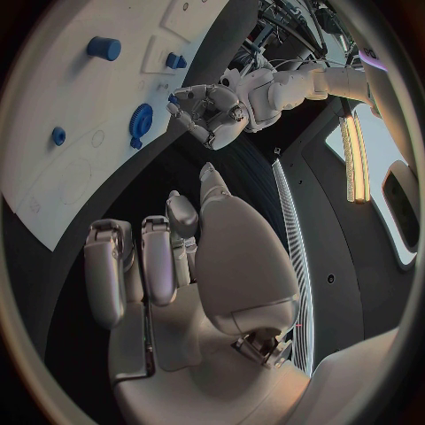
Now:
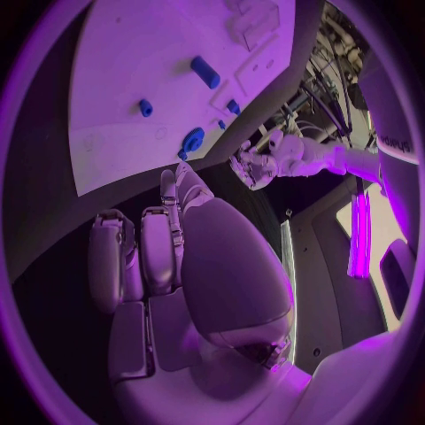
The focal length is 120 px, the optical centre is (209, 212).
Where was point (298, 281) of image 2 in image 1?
[300, 214]
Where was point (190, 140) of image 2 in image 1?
[137, 123]
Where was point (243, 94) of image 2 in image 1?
[182, 42]
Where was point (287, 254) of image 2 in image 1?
[284, 194]
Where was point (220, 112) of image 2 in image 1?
[162, 75]
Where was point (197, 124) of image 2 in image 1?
[138, 102]
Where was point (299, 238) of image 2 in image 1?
[293, 173]
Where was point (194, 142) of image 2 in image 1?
[142, 123]
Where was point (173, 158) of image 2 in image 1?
[128, 152]
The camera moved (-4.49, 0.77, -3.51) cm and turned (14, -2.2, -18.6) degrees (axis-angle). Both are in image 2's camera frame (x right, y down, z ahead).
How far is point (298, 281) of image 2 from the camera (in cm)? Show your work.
In image 1: (300, 214)
Lens distortion: too large to triangulate
Depth ≈ 169.3 cm
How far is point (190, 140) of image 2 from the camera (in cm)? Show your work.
In image 1: (137, 123)
Lens distortion: too large to triangulate
Depth ≈ 24.9 cm
